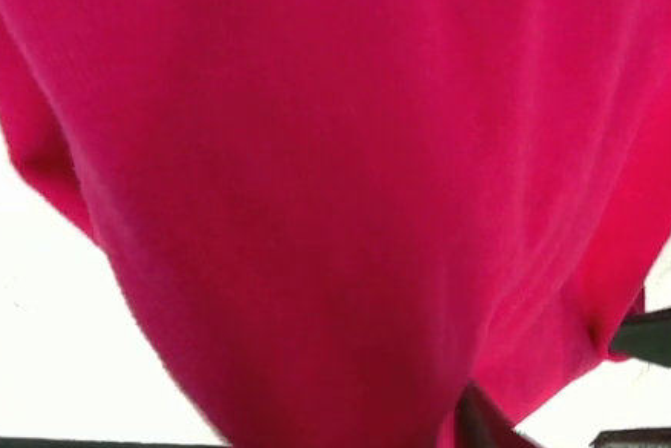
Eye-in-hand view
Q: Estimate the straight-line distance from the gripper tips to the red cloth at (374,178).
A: About 6.8 centimeters.
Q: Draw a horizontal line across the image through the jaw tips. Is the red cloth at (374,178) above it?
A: Yes.
